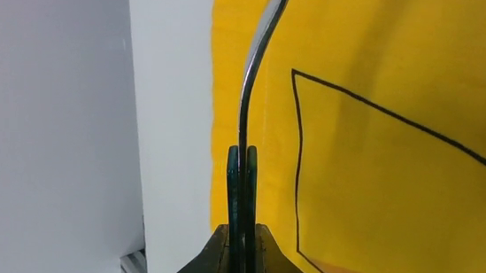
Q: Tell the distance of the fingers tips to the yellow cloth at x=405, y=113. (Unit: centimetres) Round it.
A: approximately 8 cm
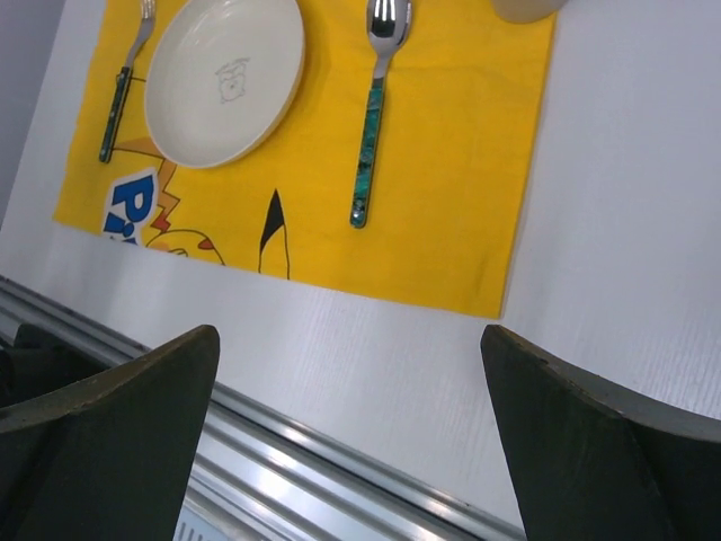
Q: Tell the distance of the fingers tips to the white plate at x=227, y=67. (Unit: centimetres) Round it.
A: approximately 40 cm
